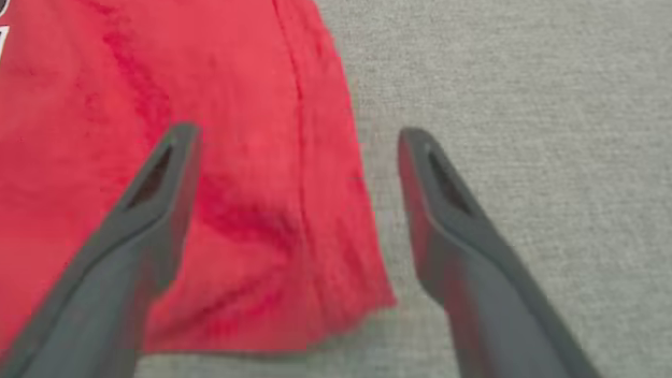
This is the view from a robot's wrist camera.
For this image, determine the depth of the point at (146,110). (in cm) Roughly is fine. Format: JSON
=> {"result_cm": 18}
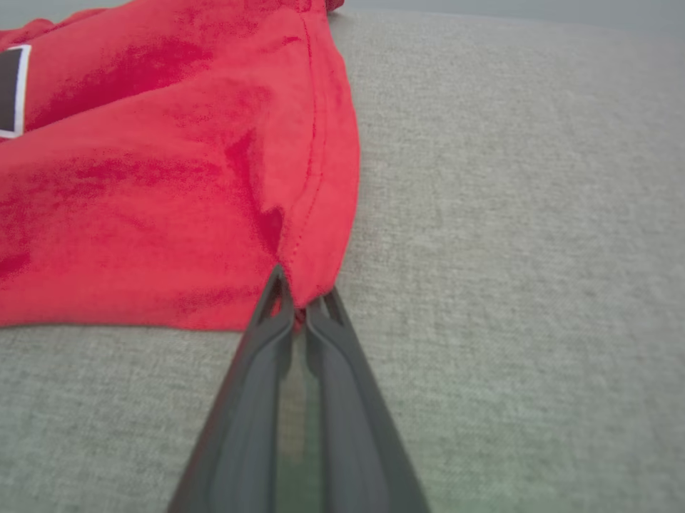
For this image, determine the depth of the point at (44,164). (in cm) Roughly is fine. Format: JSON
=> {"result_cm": 10}
